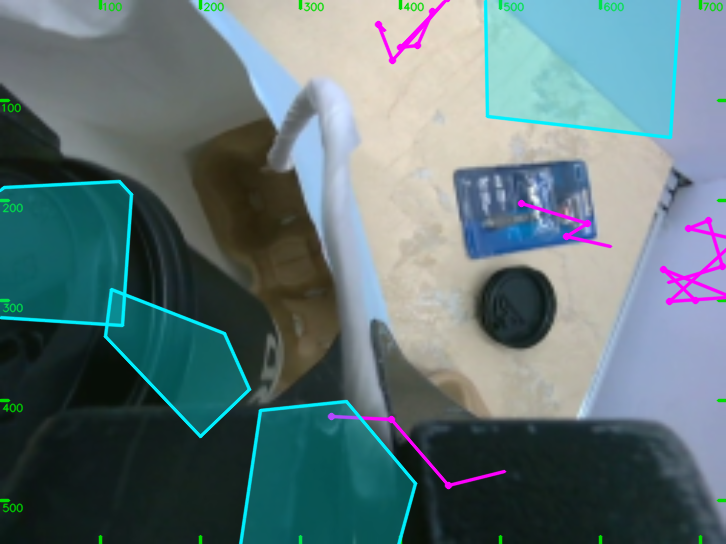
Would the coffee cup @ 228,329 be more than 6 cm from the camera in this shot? yes
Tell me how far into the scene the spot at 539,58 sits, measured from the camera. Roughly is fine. I'd say 56 cm.
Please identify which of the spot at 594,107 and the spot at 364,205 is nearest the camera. The spot at 364,205, I think.
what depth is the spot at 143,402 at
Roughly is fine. Its depth is about 9 cm.
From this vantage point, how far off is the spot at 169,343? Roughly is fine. It's roughly 10 cm from the lens.
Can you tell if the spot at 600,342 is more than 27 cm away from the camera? yes
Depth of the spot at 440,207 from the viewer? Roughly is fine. About 50 cm.
